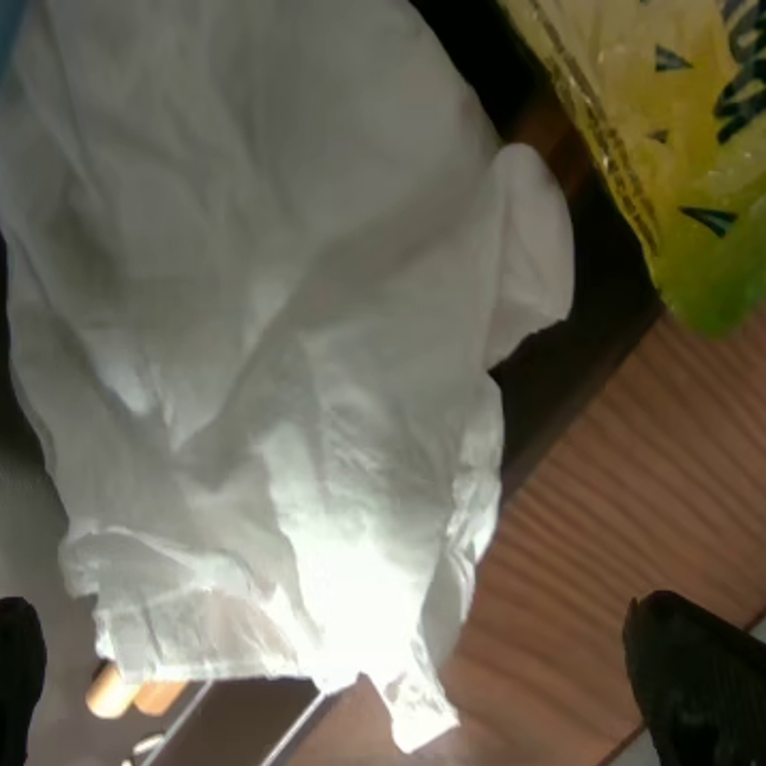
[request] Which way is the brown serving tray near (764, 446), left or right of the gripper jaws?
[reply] right
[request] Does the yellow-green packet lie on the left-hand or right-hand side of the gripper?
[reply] right
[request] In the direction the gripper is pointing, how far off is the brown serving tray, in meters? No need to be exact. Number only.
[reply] 0.07
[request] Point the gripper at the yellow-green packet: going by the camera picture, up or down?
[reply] up
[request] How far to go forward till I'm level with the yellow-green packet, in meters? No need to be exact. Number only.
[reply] 0.03
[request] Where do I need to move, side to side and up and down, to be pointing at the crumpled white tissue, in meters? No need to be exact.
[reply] left 0.01 / up 0.03
